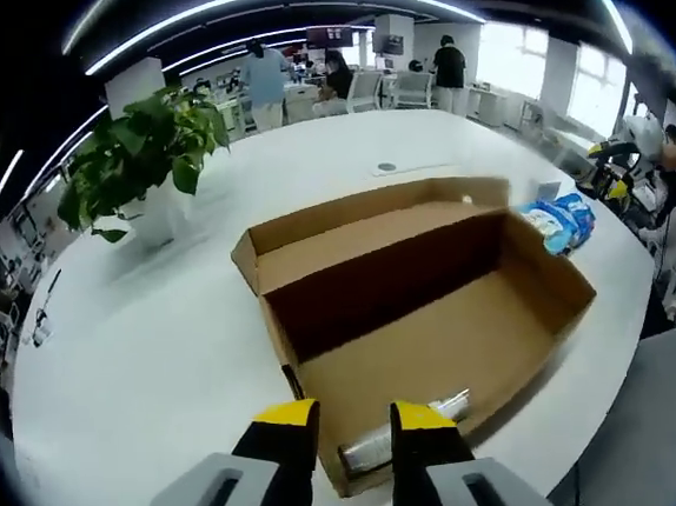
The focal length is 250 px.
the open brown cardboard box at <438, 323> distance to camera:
0.245m
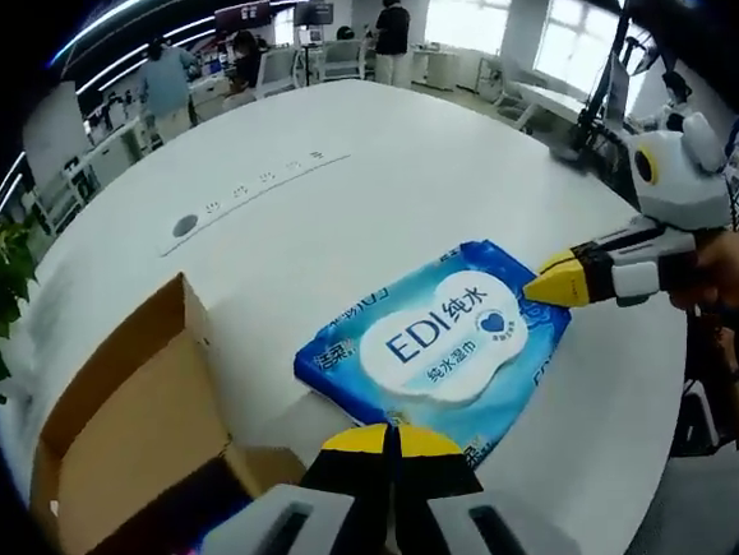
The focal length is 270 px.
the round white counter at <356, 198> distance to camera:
0.300m
